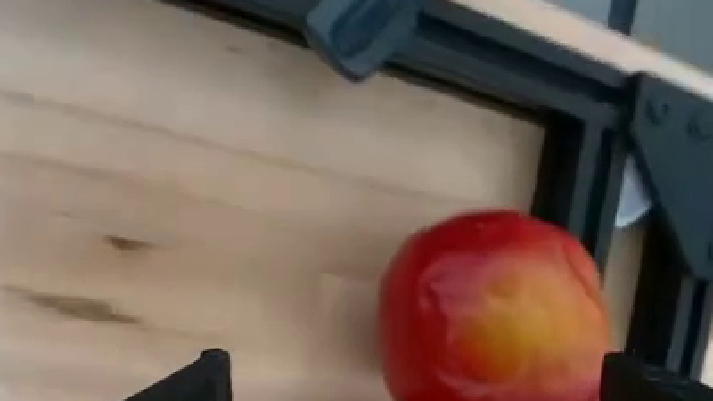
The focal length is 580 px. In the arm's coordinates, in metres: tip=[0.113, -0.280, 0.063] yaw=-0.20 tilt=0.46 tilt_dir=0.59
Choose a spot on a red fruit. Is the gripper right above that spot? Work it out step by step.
Red fruit: pixel (492, 307)
Spot straight below the gripper: (330, 325)
Gap right in the picture ≈ 0.028 m
Gap up in the picture ≈ 0.010 m
Picture right, in the arm's axes = (cos(yaw), sin(yaw)) = (cos(-0.20), sin(-0.20)) = (0.980, -0.199)
Picture up, in the arm's axes = (-sin(yaw), cos(yaw)) = (0.199, 0.980)
Move = gap right · picture right + gap up · picture up = 0.028 · (0.980, -0.199) + 0.010 · (0.199, 0.980) = (0.029, 0.004) m
Target = tip + move = (0.113, -0.280) + (0.029, 0.004) = (0.142, -0.276) m
Length of the move = √(0.029² + 0.004²) = 0.029 m
Lined up (within 0.02 m)? 0.029 ≥ 0.02, so no
